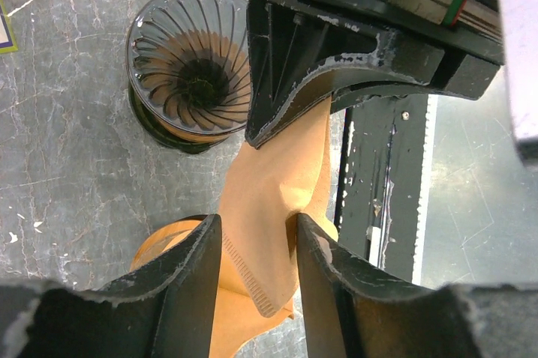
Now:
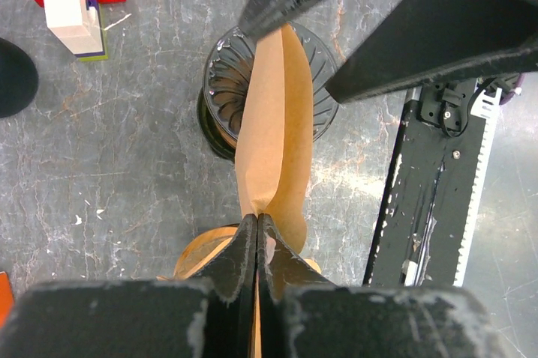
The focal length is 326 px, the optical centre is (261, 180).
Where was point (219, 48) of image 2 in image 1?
[139, 24]
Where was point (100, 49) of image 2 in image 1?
[4, 39]
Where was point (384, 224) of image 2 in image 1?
[344, 194]
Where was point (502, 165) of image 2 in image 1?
[448, 121]
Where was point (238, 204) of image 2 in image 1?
[192, 195]
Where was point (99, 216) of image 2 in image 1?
[37, 229]
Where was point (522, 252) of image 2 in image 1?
[474, 202]
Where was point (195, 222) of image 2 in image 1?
[149, 220]
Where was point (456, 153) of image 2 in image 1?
[405, 115]
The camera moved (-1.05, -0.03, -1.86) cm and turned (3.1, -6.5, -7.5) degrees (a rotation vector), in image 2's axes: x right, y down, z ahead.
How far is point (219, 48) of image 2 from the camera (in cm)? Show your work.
Same point in image 1: (139, 24)
Lens distortion: small
Corrected for the turn = (139, 24) rotated by (-3.1, 6.5, 7.5) degrees = (201, 38)
Disparity in x = 201 - 219 = -18 px
Pixels from centre = 201 - 261 = -60 px
Depth = (focal length * move right - pixels from centre * move ahead) / disparity = (326 * (-1.05) - (-60) * (-1.86)) / (-18) = (-342.3 - 111.6) / (-18) = -453.9 / (-18) = 25.2 cm
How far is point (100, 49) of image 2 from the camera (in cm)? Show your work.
Same point in image 1: (4, 39)
Lens distortion: small
Corrected for the turn = (4, 39) rotated by (-3.1, 6.5, 7.5) degrees = (81, 42)
Disparity in x = 81 - 100 = -19 px
Pixels from centre = 81 - 261 = -180 px
Depth = (focal length * move right - pixels from centre * move ahead) / disparity = (326 * (-1.05) - (-180) * (-1.86)) / (-19) = (-342.3 - 334.8) / (-19) = -677.1 / (-19) = 35.6 cm
